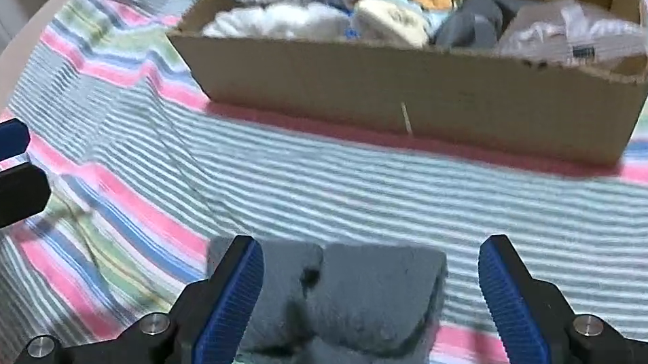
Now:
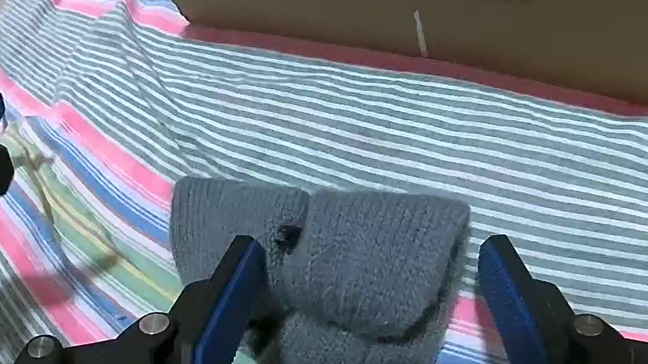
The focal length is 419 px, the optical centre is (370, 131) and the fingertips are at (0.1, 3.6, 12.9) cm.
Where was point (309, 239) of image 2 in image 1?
[324, 279]
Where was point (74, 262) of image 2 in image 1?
[121, 303]
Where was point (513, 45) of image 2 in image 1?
[480, 127]
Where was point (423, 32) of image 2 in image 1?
[408, 117]
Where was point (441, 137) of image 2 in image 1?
[424, 202]
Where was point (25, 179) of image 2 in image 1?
[69, 230]
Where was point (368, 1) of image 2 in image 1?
[364, 94]
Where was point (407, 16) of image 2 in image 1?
[395, 105]
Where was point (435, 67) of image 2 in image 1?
[418, 144]
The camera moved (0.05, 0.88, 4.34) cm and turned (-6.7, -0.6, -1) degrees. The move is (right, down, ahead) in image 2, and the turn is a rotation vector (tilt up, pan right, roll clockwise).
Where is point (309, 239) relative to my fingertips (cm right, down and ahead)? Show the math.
Match in image 1: (324, 279)
Lens distortion: too large to triangulate
Depth: about 11.7 cm
Right of the camera = (x - centre x) * depth / focal length = (309 - 370) * 11.7 / 419 = -1.7 cm
Down from the camera = (y - centre y) * depth / focal length = (239 - 131) * 11.7 / 419 = 3.0 cm
From the fingertips = (right, down, depth) - fingertips = (-1.7, 3.0, 11.7) - (0.1, 3.6, 12.9) = (-1.8, -0.6, -1.2) cm
If I closed now, would that point be between the fingertips? yes
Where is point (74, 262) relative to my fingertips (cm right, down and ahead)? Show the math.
Match in image 1: (121, 303)
Lens distortion: too large to triangulate
Depth: about 13.9 cm
Right of the camera: about -12.6 cm
Down from the camera: about 5.6 cm
From the fingertips = (right, down, depth) - fingertips = (-12.6, 5.6, 13.9) - (0.1, 3.6, 12.9) = (-12.7, 2.0, 1.0) cm
If I closed now, would that point be between the fingertips? no
